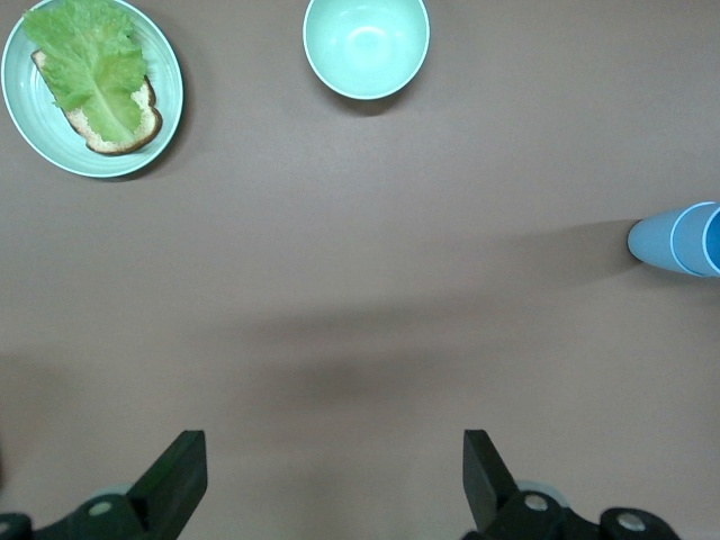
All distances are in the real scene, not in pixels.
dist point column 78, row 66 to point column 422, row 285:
47.1 centimeters
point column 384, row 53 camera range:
50.7 centimeters
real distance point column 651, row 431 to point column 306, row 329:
49.5 centimeters
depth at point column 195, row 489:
14.2 centimeters
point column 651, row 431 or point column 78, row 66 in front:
point column 78, row 66
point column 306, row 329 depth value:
56.3 centimeters
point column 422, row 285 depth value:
55.8 centimeters
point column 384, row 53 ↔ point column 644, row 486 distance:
67.8 centimeters
